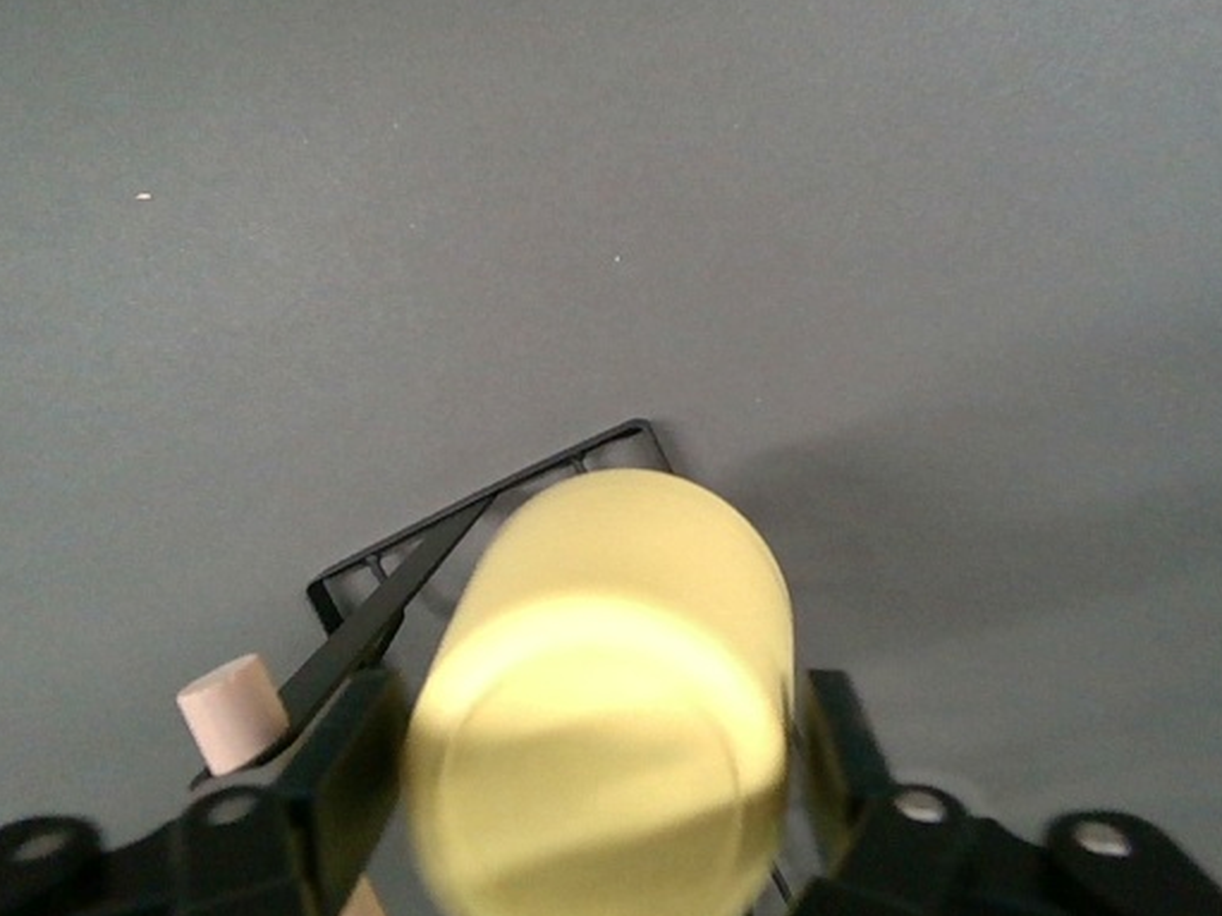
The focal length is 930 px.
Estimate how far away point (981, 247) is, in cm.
30.6
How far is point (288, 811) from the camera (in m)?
0.12
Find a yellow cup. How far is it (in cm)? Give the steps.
Location: (601, 718)
Edges: (412, 717), (792, 717)
Apparent span = 792 - 412 = 380 px
Physical span ≈ 5.5 cm
Depth = focal length * physical span / apparent span = 930 * 5.5 / 380 = 13.5 cm
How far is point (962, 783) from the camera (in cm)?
32.7
